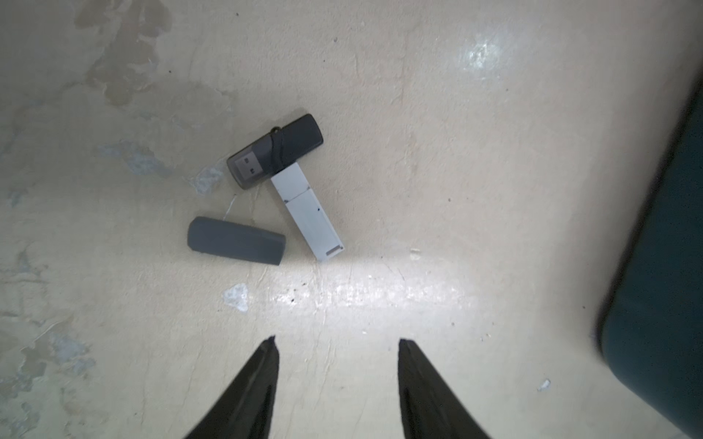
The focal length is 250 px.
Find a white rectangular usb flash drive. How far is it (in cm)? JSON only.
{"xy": [291, 185], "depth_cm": 13.9}
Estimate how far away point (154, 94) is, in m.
0.134
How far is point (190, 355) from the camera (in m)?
0.157
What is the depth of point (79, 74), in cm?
13.0
